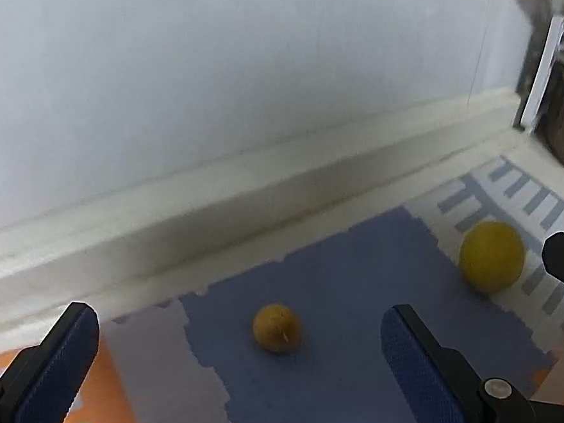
If a divider were set up midway between the yellow-green fruit at (x=491, y=258) and the small brown-yellow round fruit at (x=274, y=327), which compartment would the small brown-yellow round fruit at (x=274, y=327) end up in, from the camera's view: left or right?
[A] left
[B] right

[A]

Suppose the small brown-yellow round fruit at (x=274, y=327) was accidentally set down in the yellow-green fruit at (x=491, y=258)'s spot. To return it, should it go right or left in this view?
[A] right
[B] left

[B]

If a printer prints this photo starting from its top edge, which of the small brown-yellow round fruit at (x=274, y=327) or the yellow-green fruit at (x=491, y=258) gets printed first?
[A] the small brown-yellow round fruit
[B] the yellow-green fruit

[B]

